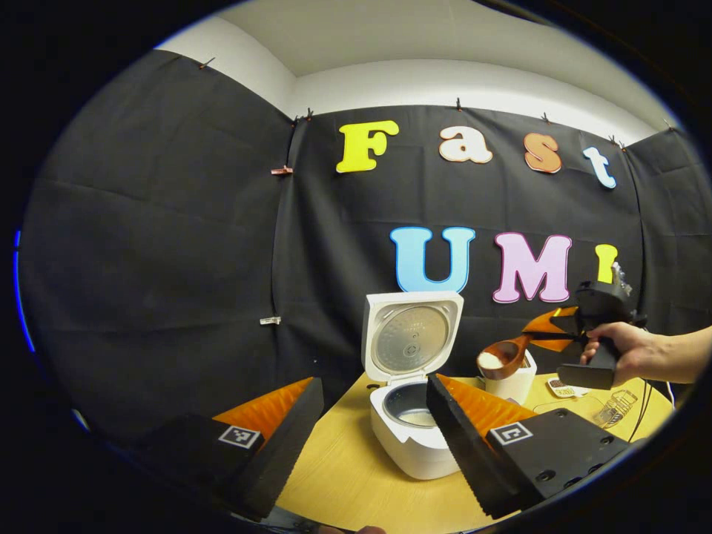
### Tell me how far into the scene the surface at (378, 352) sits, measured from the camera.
About 50 centimetres.

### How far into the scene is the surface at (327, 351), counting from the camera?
About 99 centimetres.

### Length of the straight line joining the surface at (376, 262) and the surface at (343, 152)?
About 61 centimetres.

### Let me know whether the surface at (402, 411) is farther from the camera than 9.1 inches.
Yes.

